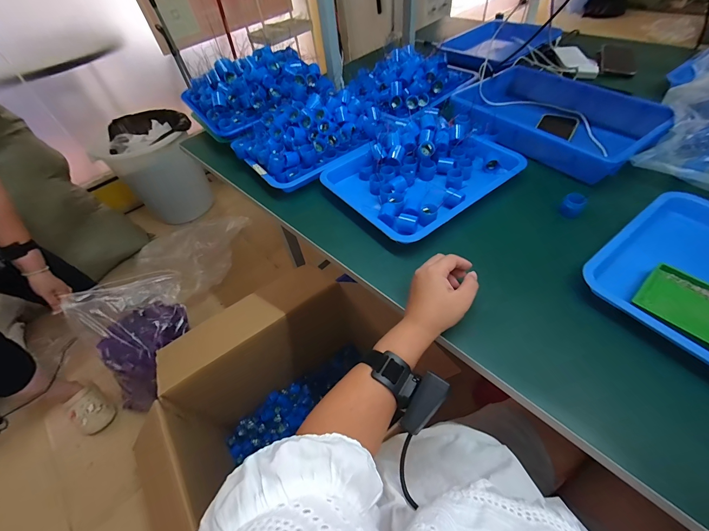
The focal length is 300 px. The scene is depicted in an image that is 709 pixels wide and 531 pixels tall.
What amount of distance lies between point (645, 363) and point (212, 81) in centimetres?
100.2

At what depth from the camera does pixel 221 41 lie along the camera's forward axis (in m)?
1.996

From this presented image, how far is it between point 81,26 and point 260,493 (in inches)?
96.01

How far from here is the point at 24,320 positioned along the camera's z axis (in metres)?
1.453

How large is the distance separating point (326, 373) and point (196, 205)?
133.5 cm

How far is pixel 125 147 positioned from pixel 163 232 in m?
0.485

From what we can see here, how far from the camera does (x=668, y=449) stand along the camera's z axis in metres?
0.315

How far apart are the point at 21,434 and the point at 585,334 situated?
2.049m

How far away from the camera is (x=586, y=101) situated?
0.696 m

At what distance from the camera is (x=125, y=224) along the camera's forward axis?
69.74 inches

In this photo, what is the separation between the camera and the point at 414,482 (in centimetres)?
34.3

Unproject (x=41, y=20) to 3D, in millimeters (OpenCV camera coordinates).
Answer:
(-1532, -1203, 1490)

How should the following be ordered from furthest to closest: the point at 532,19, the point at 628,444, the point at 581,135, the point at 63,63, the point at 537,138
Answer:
the point at 63,63, the point at 532,19, the point at 581,135, the point at 537,138, the point at 628,444

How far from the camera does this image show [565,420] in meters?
0.331

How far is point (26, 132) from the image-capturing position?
135.2cm

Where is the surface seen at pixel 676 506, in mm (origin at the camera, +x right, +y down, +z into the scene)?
(298, 224, 281)

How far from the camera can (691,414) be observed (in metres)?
0.336

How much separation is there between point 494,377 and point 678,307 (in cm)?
25.6

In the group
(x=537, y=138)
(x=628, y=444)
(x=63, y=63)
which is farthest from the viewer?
(x=63, y=63)

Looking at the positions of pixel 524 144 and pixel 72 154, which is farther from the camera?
pixel 72 154

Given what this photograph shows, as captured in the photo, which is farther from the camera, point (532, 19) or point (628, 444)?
point (532, 19)

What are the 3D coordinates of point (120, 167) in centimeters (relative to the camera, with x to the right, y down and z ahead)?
(-123.5, -51.8, 160.3)

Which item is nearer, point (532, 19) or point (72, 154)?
point (532, 19)
